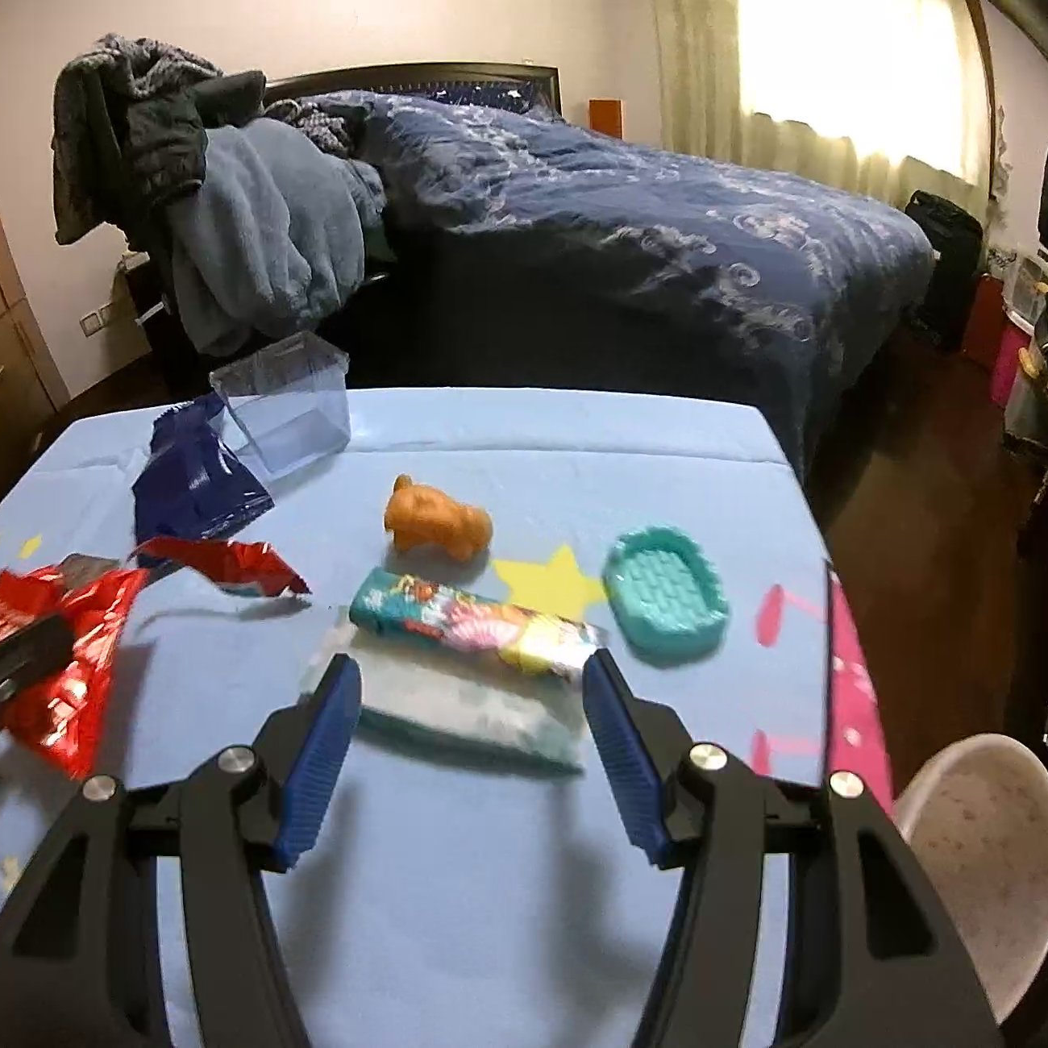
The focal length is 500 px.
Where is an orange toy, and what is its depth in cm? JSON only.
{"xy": [441, 525], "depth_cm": 18.3}
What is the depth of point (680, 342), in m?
0.430
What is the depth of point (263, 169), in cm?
49.3
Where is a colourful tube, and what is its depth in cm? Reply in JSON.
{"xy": [473, 621], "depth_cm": 14.5}
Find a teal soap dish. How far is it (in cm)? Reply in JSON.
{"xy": [667, 597], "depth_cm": 17.0}
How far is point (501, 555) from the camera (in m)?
0.197
